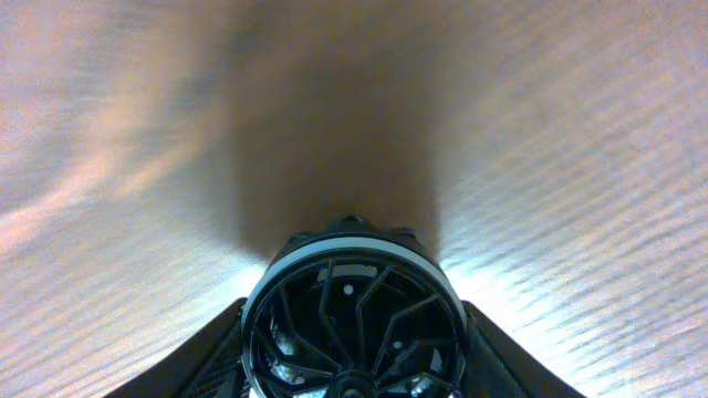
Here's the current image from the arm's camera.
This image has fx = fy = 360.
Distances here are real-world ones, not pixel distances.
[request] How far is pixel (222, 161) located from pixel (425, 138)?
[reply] 5.9 centimeters
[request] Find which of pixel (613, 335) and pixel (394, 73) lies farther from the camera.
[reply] pixel (613, 335)
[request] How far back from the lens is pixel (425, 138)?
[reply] 10.1 centimeters
